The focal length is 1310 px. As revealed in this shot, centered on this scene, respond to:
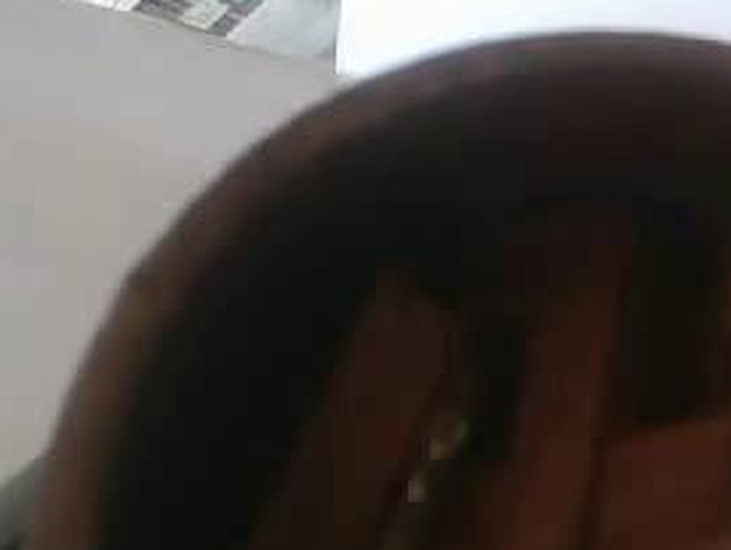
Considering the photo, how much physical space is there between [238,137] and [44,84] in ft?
0.28

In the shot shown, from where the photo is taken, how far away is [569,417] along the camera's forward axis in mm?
91

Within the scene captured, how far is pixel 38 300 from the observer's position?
0.56 metres

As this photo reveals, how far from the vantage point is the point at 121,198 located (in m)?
0.58

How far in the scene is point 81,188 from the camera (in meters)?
0.58

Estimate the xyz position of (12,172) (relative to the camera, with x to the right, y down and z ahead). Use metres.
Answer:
(-0.143, -0.043, 0.564)

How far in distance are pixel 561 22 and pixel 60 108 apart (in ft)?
0.73

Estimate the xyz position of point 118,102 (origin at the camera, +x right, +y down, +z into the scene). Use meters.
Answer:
(-0.108, -0.076, 0.594)

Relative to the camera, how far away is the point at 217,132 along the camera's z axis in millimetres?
611

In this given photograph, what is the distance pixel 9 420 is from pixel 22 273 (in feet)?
0.19

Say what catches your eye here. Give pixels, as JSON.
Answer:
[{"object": "brown wooden cup", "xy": [654, 441]}]

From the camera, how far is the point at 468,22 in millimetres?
563

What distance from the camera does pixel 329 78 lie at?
25.40 inches

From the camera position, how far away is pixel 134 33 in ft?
1.99
